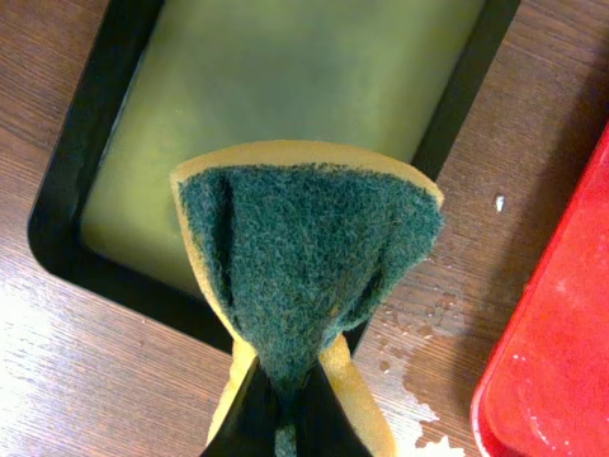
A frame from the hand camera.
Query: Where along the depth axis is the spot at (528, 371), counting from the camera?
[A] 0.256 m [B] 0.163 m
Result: [A] 0.256 m
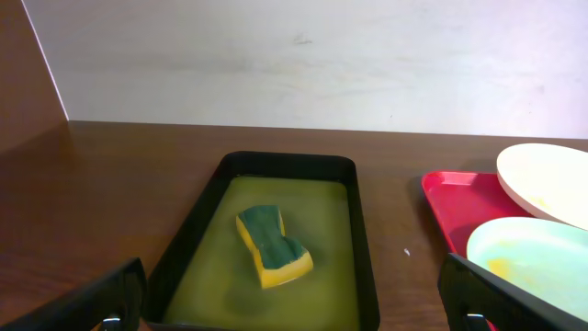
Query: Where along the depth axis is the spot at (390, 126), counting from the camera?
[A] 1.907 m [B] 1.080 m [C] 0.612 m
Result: [C] 0.612 m
